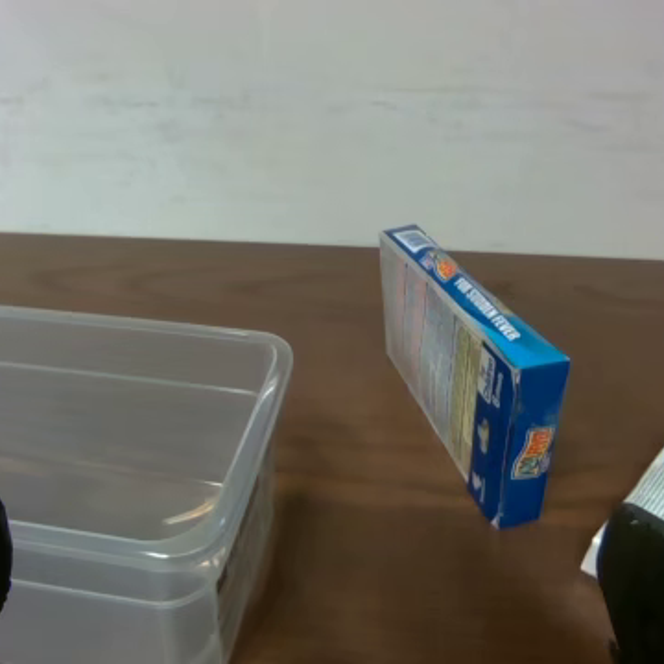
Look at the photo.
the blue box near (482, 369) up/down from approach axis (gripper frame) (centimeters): 6.3 down
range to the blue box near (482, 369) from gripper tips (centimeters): 20.6
